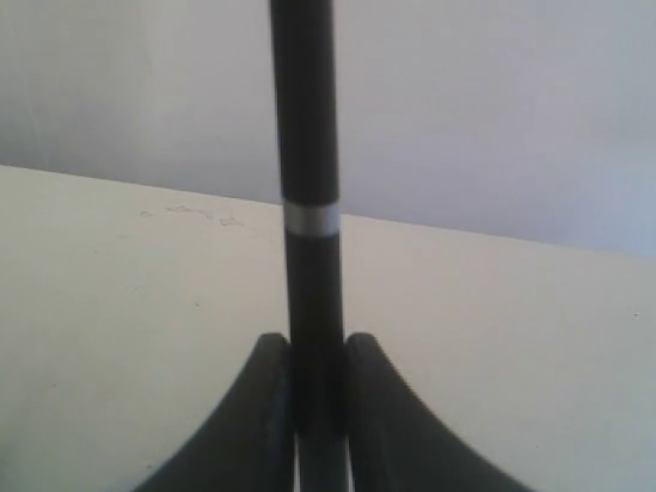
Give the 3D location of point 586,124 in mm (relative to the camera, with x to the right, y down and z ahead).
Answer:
(216, -102, 502)

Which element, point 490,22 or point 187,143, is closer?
point 490,22

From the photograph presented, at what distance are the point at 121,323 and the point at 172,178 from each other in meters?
0.245

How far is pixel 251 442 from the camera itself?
0.265 feet

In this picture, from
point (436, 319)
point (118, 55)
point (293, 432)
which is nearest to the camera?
point (293, 432)

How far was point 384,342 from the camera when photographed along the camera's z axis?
0.410m

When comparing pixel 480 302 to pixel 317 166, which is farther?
pixel 480 302

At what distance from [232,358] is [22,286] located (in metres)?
0.177

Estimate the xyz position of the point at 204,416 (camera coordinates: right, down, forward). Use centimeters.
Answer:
(-7.4, 10.2, 35.7)

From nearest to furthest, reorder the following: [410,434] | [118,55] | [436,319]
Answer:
[410,434] → [436,319] → [118,55]

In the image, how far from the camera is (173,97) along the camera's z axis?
1.843 feet

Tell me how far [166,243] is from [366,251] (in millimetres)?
165

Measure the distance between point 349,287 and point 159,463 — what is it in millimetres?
185

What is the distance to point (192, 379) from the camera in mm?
378

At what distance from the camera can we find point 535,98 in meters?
0.496

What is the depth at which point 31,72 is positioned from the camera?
1.904ft

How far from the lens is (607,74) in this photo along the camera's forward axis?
0.474 meters

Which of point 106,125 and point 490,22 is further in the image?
point 106,125

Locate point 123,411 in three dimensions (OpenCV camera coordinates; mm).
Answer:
(-123, 100, 357)

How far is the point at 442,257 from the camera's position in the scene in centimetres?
48.3

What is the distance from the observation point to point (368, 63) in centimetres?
50.4

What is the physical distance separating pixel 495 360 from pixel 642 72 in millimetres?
259

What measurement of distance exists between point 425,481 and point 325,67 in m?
0.057
